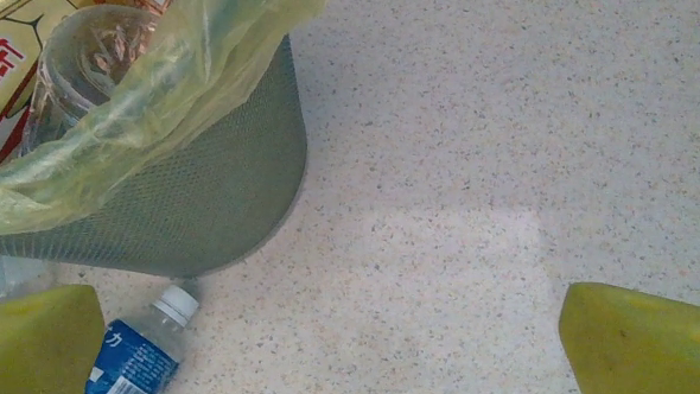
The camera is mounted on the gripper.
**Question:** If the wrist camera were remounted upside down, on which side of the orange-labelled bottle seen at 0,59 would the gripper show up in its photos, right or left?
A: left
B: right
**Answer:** A: left

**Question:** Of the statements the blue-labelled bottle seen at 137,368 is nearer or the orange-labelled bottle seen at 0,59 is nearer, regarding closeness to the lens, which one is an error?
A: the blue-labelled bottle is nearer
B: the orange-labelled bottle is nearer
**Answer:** A: the blue-labelled bottle is nearer

